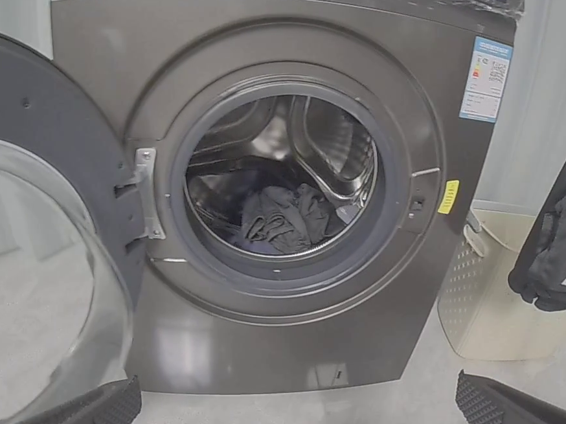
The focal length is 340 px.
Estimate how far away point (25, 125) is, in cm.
23.4
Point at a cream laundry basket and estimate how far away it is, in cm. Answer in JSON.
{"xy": [488, 322], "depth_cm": 71.7}
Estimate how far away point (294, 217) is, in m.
0.625
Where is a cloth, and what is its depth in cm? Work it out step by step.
Position in the image: (281, 222)
Edges: (241, 219), (328, 219)
Size in the image = 328 - 241 = 87 px
Real size ~ 16.8 cm
Depth = focal length * real size / size in the image = 340 * 16.8 / 87 = 65.7 cm
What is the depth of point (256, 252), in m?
0.597
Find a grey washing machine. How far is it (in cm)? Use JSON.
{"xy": [255, 39], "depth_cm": 35.4}
